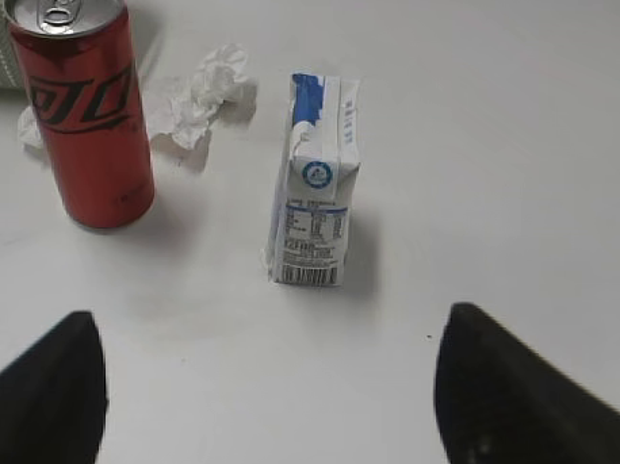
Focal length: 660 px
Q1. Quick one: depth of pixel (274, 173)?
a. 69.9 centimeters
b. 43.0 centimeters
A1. b. 43.0 centimeters

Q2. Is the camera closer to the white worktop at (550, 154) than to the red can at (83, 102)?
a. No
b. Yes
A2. a. No

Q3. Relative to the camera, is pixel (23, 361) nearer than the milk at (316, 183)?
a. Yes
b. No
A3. a. Yes

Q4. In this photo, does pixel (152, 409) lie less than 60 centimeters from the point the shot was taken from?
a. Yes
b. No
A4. a. Yes

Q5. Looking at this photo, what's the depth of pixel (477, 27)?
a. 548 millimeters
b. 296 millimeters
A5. a. 548 millimeters

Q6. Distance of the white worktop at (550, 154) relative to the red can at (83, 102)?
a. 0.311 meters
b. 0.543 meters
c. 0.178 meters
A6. a. 0.311 meters

